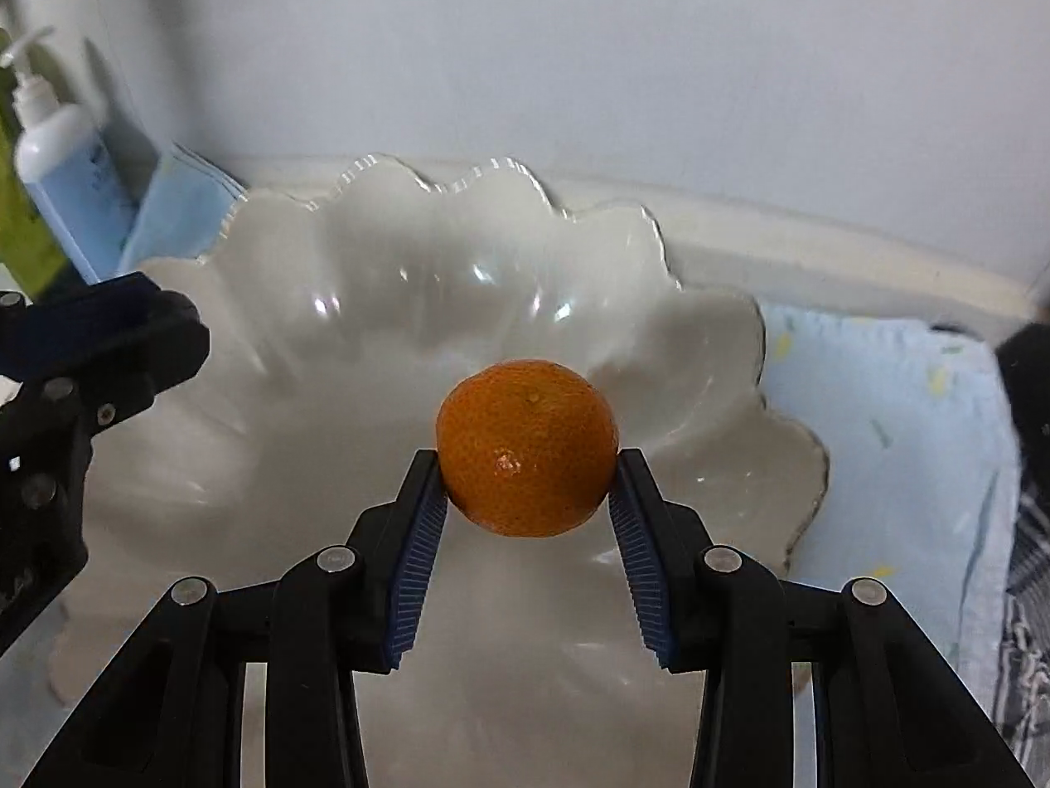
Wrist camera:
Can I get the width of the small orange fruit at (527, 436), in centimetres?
4.1 cm
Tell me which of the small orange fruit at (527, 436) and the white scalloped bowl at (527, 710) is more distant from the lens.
The white scalloped bowl, by depth.
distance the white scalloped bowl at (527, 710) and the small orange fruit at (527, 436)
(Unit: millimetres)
I'd say 110 mm.
